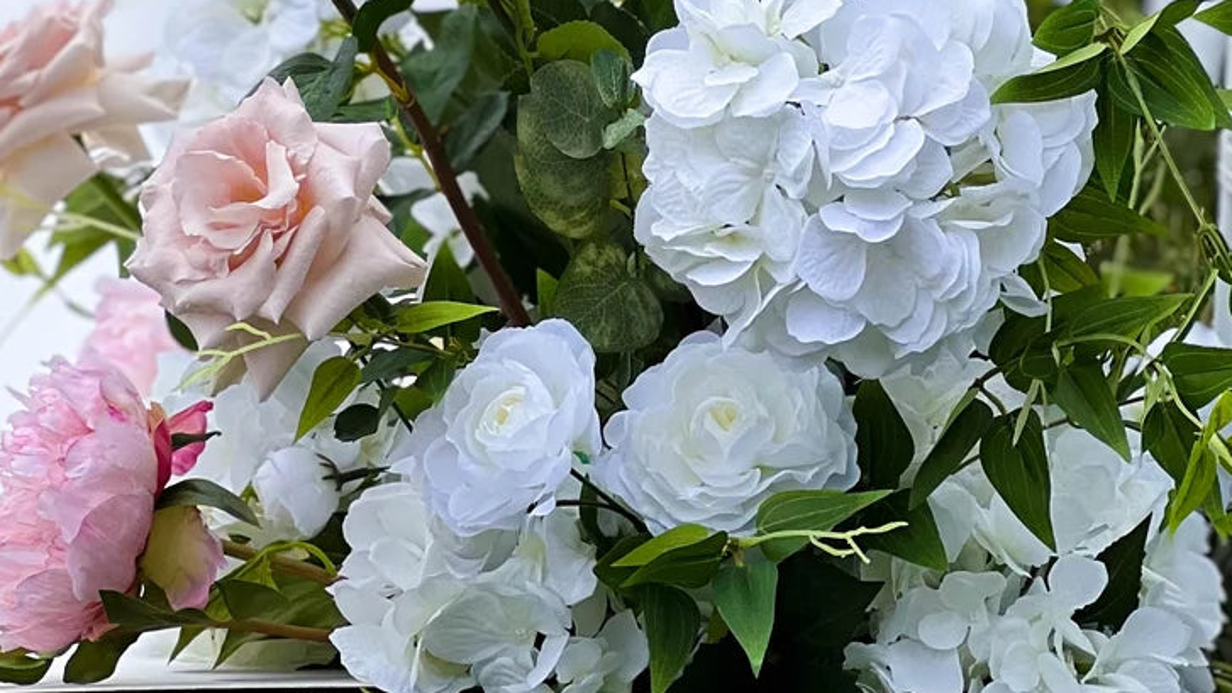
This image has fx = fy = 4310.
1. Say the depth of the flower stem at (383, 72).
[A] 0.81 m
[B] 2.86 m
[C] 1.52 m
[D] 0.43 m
[C] 1.52 m
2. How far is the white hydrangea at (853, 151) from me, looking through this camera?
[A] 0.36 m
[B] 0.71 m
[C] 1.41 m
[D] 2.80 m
[C] 1.41 m
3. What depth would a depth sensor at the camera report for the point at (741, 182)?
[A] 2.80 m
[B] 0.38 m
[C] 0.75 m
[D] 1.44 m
[D] 1.44 m
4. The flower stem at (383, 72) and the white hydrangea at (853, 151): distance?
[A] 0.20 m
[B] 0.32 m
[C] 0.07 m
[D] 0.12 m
[A] 0.20 m
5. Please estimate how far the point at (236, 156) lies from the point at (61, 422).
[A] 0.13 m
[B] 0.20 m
[A] 0.13 m
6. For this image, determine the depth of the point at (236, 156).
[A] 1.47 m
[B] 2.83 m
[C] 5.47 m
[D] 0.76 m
[A] 1.47 m
